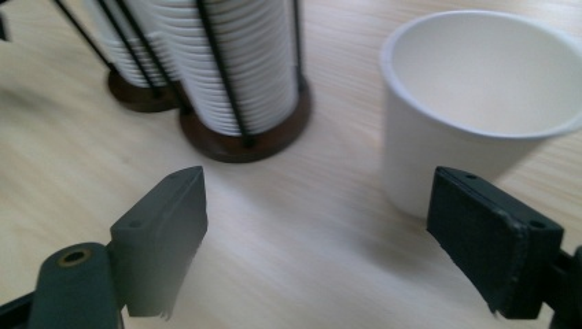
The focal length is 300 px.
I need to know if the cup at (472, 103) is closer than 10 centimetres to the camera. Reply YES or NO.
NO
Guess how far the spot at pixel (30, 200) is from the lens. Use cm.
21.6 centimetres
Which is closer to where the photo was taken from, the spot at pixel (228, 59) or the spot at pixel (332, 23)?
the spot at pixel (228, 59)
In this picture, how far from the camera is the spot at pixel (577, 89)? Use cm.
11.6 centimetres
